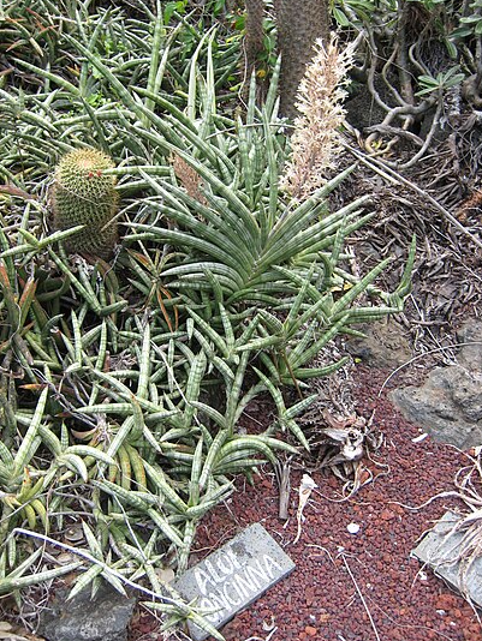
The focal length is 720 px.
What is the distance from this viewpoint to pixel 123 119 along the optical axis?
263 centimetres

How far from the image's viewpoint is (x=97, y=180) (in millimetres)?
2421

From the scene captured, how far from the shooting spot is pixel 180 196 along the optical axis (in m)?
2.41

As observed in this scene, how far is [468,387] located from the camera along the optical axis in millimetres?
2619

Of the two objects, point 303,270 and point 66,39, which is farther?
point 66,39

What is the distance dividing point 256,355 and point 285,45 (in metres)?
1.54

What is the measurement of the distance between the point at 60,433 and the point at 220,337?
0.60 metres

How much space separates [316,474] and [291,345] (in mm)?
454

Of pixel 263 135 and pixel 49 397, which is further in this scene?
pixel 263 135

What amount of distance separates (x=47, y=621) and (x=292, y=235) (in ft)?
4.58

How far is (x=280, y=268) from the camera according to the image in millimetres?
2464

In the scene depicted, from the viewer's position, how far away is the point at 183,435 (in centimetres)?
224

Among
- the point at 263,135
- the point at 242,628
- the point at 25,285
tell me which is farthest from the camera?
the point at 263,135

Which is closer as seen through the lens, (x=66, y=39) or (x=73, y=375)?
(x=73, y=375)

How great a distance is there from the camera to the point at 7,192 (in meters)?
2.59

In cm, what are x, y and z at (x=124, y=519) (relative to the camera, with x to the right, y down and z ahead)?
(-33, 56, 203)

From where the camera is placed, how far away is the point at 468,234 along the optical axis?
3081mm

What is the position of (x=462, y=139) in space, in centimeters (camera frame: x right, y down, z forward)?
(108, -88, 349)

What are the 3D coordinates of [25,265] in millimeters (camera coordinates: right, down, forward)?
(-734, -187, 2427)

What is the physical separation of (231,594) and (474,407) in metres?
1.12

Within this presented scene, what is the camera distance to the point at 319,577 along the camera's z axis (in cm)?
212

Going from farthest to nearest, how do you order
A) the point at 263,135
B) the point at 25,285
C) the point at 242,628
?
1. the point at 263,135
2. the point at 25,285
3. the point at 242,628

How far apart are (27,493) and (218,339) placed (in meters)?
0.76
